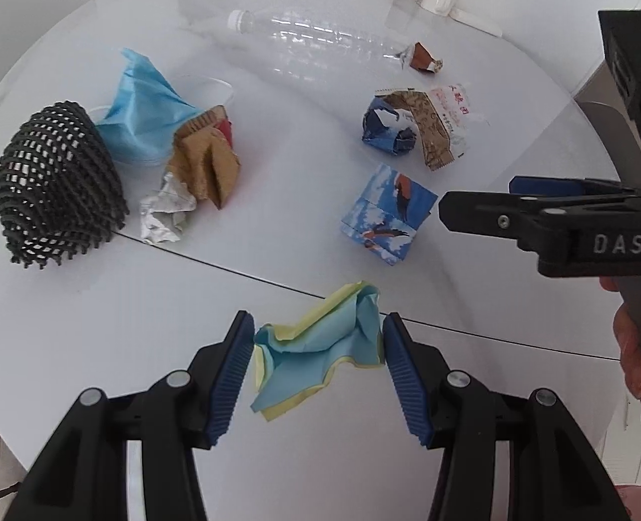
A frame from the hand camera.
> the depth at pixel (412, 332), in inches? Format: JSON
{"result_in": 8.5}
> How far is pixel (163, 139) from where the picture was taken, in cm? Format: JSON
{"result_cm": 21.3}
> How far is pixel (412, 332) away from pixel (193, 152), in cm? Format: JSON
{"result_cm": 21.5}
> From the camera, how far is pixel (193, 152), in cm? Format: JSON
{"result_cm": 21.4}
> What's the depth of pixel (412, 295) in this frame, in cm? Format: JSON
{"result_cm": 22.7}
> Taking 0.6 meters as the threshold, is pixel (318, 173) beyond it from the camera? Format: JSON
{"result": false}
